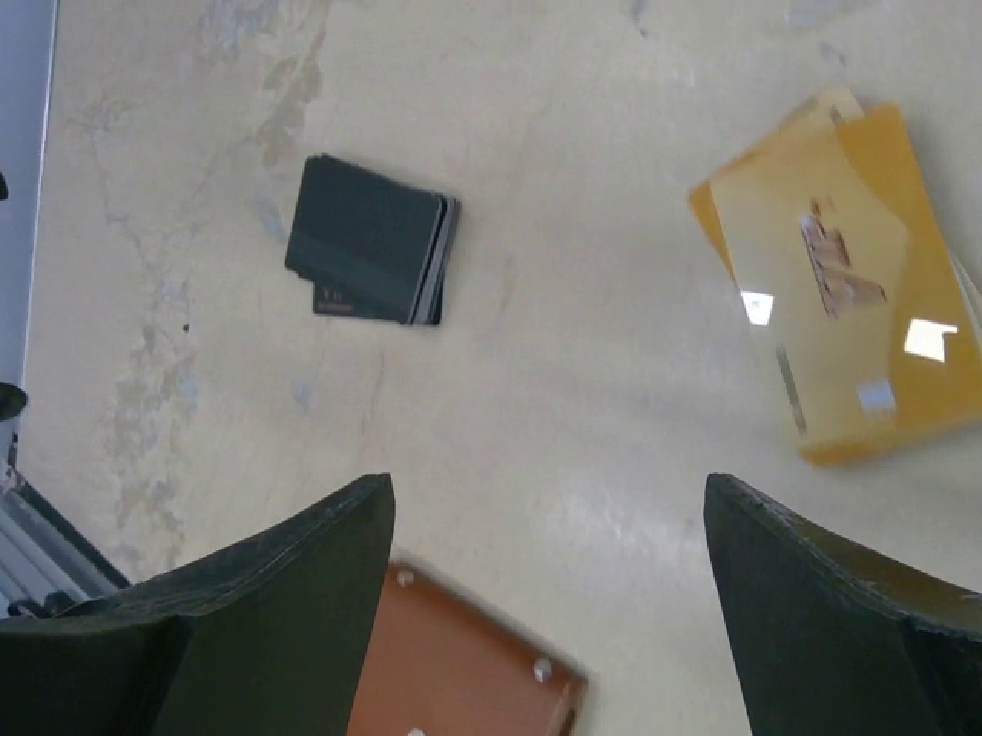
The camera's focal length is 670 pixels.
How far forward until the jaws are level with the brown card holder near (458, 678)?
approx. 10 mm
How far sideways must you move the gripper to be aligned with the brown card holder near (458, 678)?
36 mm to the left
